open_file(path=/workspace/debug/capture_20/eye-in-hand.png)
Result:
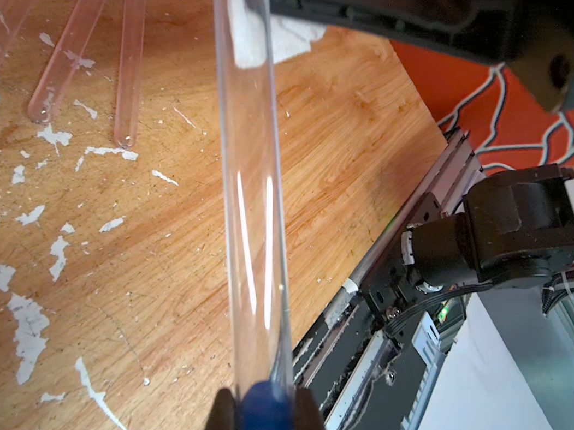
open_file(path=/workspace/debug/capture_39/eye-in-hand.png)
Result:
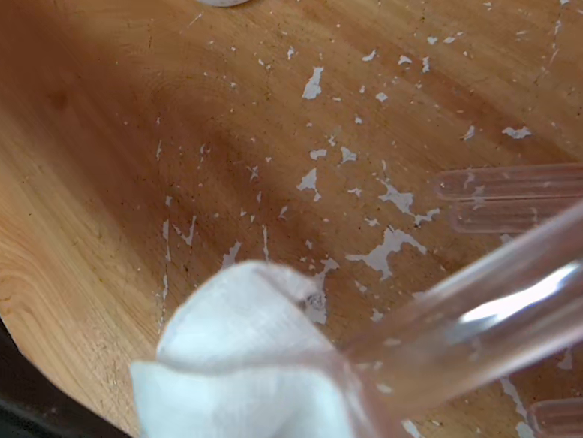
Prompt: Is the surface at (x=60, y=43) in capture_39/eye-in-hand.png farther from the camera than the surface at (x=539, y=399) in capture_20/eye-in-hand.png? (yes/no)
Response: no

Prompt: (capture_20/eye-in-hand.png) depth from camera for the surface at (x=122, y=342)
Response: 200 mm

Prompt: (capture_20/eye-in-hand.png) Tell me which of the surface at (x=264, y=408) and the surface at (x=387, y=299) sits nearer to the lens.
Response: the surface at (x=264, y=408)

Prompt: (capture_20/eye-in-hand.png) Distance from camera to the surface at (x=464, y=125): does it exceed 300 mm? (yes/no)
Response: yes

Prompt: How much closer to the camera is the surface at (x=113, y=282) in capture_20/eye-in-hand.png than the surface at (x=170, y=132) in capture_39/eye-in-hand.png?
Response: 98 mm

